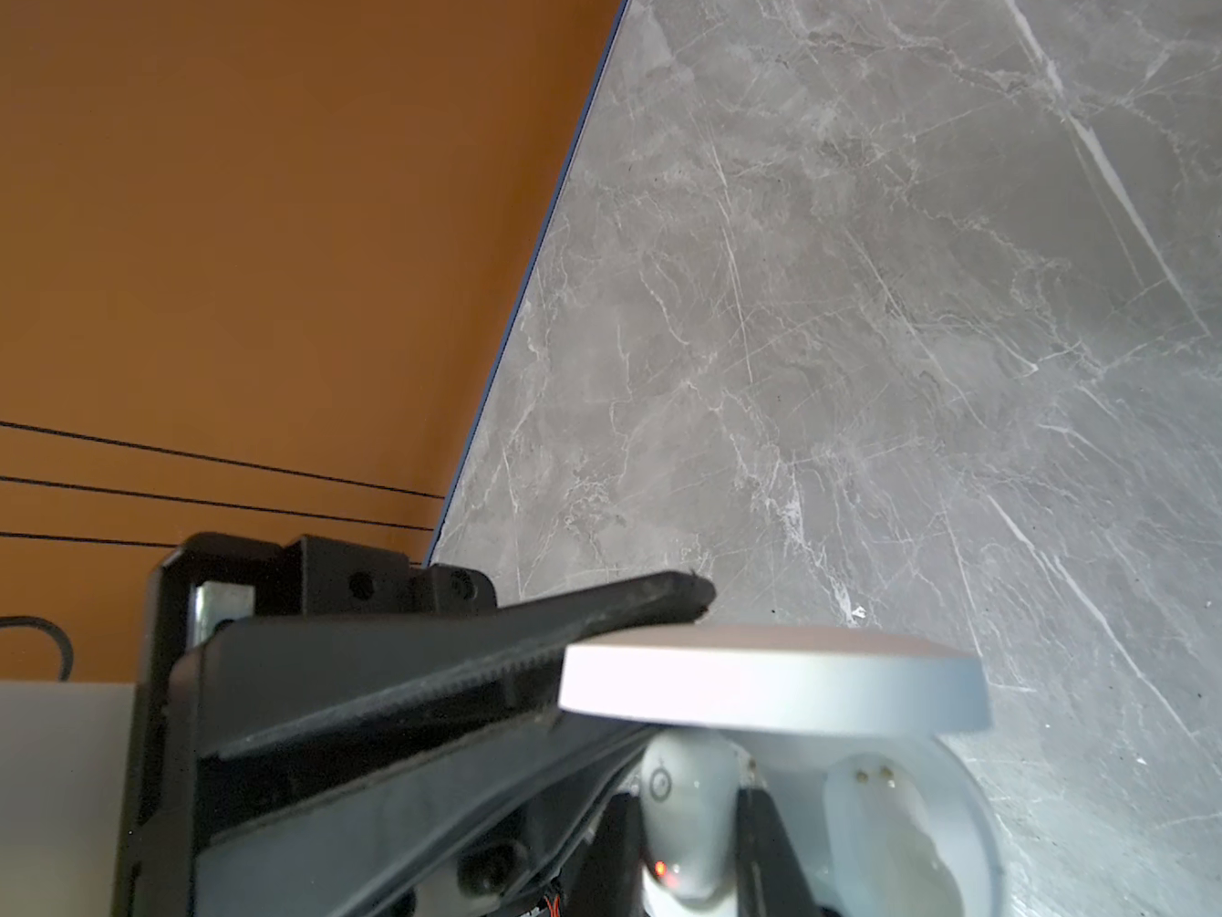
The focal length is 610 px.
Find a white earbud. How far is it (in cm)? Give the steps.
Location: (685, 795)
Edge pixels: (643, 813), (735, 824)
Size in pixels = √((735 - 643)² + (824 - 813)²) = 93 px
Real size ≈ 1.3 cm
Distance = focal length · real size / size in pixels = 610 · 1.3 / 93 = 8.5 cm
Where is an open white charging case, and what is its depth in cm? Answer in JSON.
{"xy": [926, 851], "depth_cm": 9.4}
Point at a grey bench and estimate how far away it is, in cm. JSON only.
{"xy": [972, 320], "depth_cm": 34.0}
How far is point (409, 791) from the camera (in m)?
0.09
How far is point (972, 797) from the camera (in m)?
0.09
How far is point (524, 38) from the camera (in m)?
0.56
